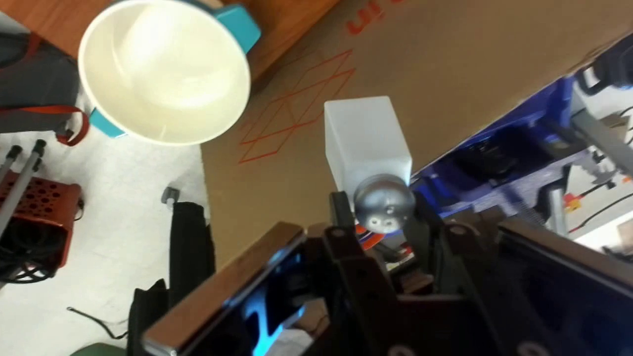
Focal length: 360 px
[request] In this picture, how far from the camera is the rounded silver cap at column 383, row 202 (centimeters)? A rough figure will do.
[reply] ~15 centimeters.
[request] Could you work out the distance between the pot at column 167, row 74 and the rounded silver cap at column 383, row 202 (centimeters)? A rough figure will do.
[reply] ~27 centimeters.
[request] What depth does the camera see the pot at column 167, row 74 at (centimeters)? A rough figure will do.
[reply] ~34 centimeters.
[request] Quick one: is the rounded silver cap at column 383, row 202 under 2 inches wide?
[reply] Yes.
